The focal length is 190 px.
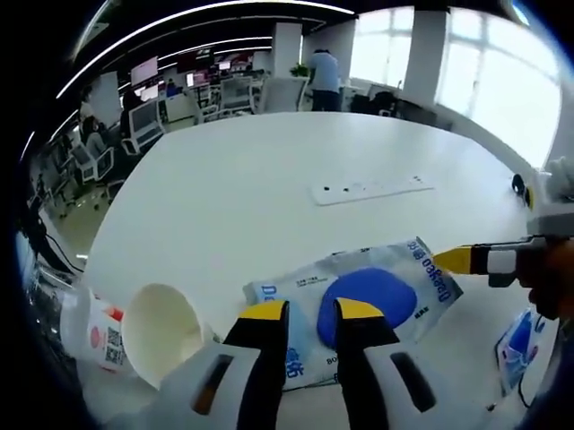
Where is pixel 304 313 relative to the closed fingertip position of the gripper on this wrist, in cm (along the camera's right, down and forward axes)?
(0.2, 3.5, 3.7)

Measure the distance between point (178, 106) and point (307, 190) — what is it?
437.4 cm

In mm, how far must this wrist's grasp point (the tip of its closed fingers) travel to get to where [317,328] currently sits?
55

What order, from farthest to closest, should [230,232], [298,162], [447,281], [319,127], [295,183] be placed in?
[319,127], [298,162], [295,183], [230,232], [447,281]

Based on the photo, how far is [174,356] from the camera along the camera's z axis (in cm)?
11.7

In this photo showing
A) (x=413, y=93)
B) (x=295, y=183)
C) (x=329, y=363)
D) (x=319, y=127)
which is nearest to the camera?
(x=329, y=363)

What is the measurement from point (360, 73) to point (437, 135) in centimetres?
351.2

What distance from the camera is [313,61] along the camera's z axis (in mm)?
2081

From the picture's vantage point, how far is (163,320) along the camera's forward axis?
0.106 m

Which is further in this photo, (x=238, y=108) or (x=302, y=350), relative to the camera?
(x=238, y=108)

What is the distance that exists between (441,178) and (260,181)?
44.7 centimetres

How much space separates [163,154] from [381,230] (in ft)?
1.949

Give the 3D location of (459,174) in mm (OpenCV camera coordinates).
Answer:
(497, -149, 445)

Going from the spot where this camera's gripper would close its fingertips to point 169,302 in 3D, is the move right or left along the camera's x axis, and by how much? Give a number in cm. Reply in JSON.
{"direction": "left", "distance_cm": 9.2}

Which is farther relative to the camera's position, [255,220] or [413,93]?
[413,93]

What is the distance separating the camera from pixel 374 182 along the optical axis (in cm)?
34.4

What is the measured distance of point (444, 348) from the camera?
0.131m

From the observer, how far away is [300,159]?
0.391 metres

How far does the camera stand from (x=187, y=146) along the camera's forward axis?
0.449m

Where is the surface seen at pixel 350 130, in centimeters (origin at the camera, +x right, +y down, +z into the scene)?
(15.2, -30.2, 57.2)

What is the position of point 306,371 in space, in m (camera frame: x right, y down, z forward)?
(0.001, 0.127, 0.123)

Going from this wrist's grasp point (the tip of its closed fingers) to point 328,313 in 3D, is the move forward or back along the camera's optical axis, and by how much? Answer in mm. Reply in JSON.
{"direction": "forward", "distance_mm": 35}

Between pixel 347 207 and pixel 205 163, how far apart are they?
318mm

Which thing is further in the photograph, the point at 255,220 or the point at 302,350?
the point at 255,220

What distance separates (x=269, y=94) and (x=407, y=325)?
162.3cm

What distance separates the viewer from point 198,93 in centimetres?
220.6

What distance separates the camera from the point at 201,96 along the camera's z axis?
237.8cm
